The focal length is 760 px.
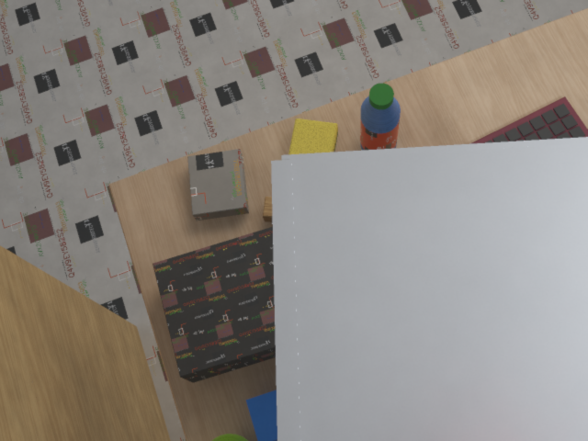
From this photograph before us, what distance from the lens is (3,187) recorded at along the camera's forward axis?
203.2 cm

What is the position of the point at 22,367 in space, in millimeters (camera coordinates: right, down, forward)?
(-386, 209, 1081)

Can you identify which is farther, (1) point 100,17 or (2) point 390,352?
(1) point 100,17

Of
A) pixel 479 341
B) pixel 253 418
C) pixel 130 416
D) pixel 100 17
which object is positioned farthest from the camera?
pixel 100 17

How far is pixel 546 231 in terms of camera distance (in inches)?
17.32

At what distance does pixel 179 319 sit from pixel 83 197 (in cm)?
116.2

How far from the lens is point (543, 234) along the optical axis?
439 mm

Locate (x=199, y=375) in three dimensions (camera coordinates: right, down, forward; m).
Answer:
(-0.117, 0.193, 0.945)

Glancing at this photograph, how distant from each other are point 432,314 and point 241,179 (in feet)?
2.079

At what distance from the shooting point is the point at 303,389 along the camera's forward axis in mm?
424

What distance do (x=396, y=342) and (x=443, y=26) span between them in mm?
1782

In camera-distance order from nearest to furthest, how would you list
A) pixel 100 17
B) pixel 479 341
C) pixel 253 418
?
pixel 479 341 → pixel 253 418 → pixel 100 17

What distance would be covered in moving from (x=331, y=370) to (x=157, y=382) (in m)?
1.493

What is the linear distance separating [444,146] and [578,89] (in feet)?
2.273

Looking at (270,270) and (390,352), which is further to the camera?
(270,270)

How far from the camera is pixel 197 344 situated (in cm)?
92.4

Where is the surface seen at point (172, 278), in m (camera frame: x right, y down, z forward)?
(-0.153, 0.073, 0.952)

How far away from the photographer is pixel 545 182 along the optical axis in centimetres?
44.9

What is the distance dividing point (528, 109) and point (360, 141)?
241 millimetres

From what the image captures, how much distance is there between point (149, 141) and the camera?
6.684 ft

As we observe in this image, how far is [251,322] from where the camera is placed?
3.042ft

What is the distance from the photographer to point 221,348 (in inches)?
36.23

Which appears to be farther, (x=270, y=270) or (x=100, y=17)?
(x=100, y=17)
